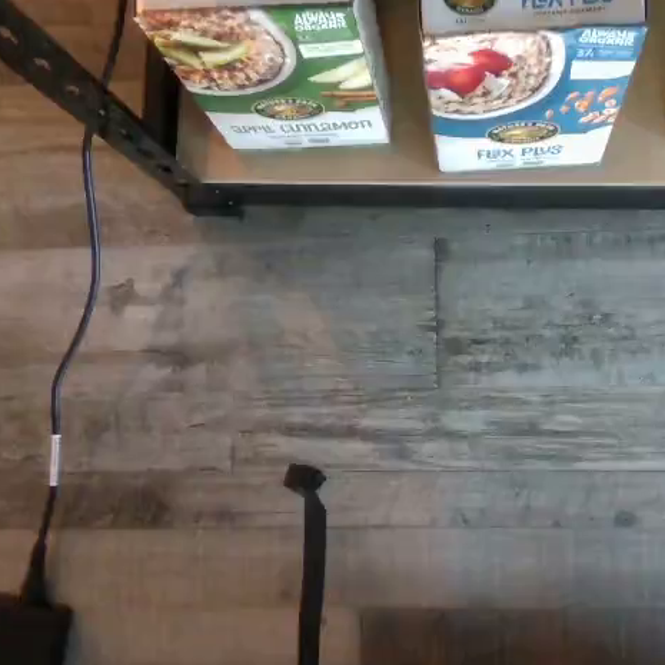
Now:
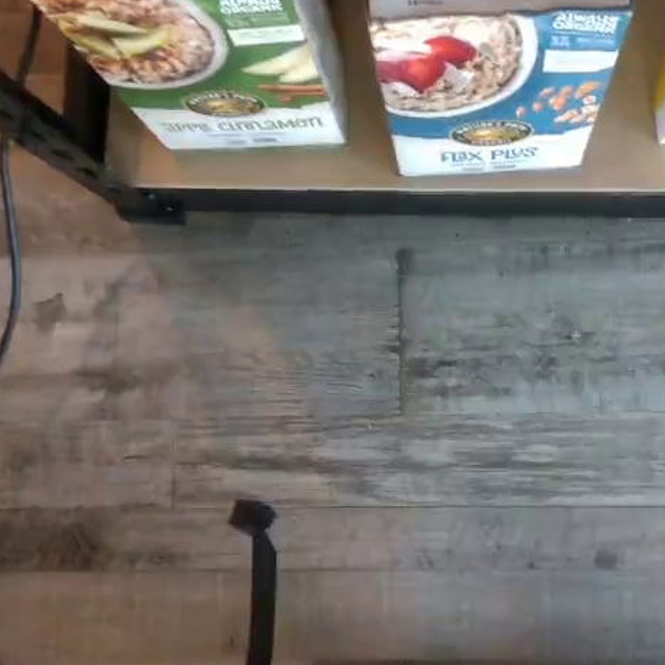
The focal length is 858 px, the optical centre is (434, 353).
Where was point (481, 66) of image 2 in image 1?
[516, 74]
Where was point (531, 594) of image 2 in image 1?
[556, 549]
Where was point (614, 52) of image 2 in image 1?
[631, 61]
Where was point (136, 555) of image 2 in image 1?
[199, 514]
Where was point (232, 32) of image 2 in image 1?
[302, 46]
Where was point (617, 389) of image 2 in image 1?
[634, 365]
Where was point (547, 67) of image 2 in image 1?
[573, 75]
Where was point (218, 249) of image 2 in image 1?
[272, 239]
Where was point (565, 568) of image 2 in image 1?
[587, 526]
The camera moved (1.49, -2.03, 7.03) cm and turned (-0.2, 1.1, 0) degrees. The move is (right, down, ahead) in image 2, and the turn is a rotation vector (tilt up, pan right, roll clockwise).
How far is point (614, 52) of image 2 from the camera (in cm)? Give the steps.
Same point in image 1: (631, 61)
Lens distortion: small
Corrected for the turn = (631, 61) rotated by (0.2, -1.1, 0) degrees = (614, 59)
Parallax in y = 59 − 52 = 7 px, too small to triangulate
Depth by eye ≈ 43.4 cm
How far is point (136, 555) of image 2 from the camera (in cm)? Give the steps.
Same point in image 1: (199, 514)
Lens distortion: small
Corrected for the turn = (199, 514) rotated by (0.2, -1.1, 0) degrees = (181, 512)
Parallax in x = 181 − 136 = 45 px
Pixels from centre = 181 − 434 = -253 px
Depth = (focal length × move right − pixels from centre × move ahead) ÷ parallax = (858 × 1.49 − (-253) × 7.03) ÷ 45 = (1278.42 − (-1778.59)) ÷ 45 = 3057.01 ÷ 45 = 67.9 cm
